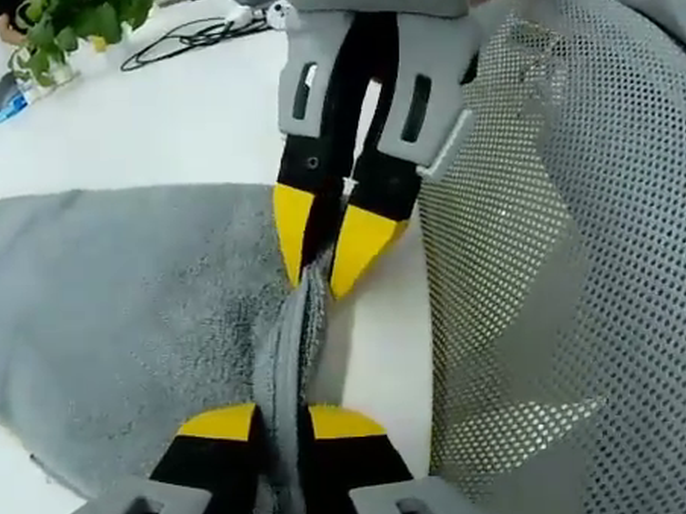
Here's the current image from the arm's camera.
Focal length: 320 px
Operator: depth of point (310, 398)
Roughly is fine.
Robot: Approx. 13 cm
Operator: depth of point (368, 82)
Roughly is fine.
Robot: Approx. 14 cm
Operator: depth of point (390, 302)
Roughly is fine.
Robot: Approx. 16 cm
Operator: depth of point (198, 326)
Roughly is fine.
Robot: Approx. 13 cm
